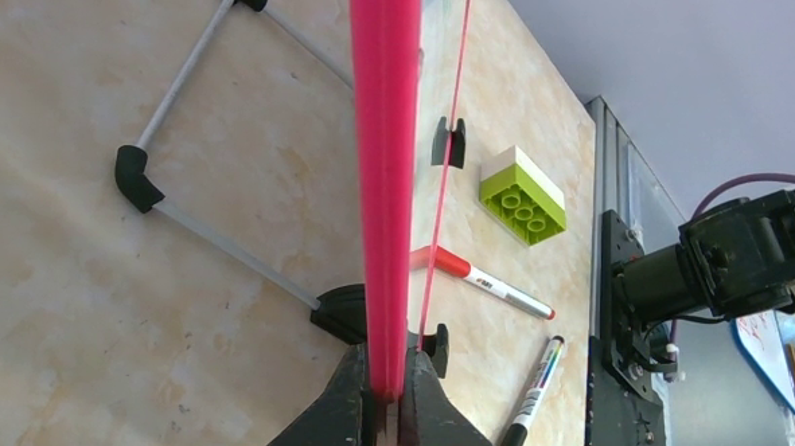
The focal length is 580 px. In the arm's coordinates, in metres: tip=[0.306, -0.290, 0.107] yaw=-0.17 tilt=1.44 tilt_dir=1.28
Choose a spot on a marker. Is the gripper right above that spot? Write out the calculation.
Marker: pixel (553, 353)
Spot straight below the gripper: (205, 442)
Error right in the image ~ 0.239 m
Error up in the image ~ 0.104 m
Image right, in the arm's axes = (cos(yaw), sin(yaw)) = (cos(-0.17), sin(-0.17)) = (0.986, -0.169)
Image up, in the arm's axes = (-sin(yaw), cos(yaw)) = (0.169, 0.986)
Move = error right * image right + error up * image up = 0.239 * (0.986, -0.169) + 0.104 * (0.169, 0.986) = (0.253, 0.062) m
Goal = tip + move = (0.306, -0.290) + (0.253, 0.062) = (0.559, -0.228) m
Length of the move = sqrt(0.253**2 + 0.062**2) = 0.260 m
Lined up (within 0.02 m)? 0.260 >= 0.02, so no
